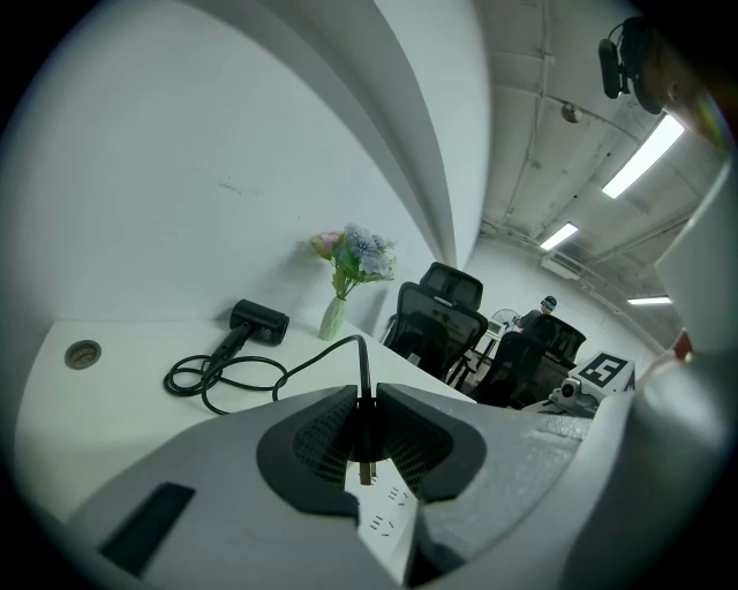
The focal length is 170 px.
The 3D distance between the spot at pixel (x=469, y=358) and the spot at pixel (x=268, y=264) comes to 131.0 cm.
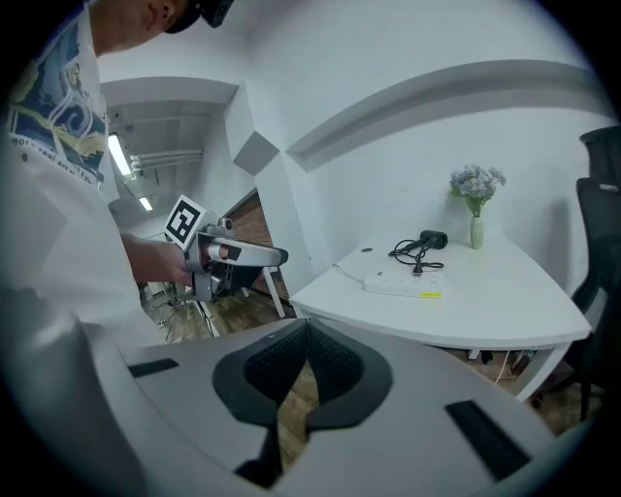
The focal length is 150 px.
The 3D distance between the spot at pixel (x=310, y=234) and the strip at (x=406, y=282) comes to 73.1 cm.
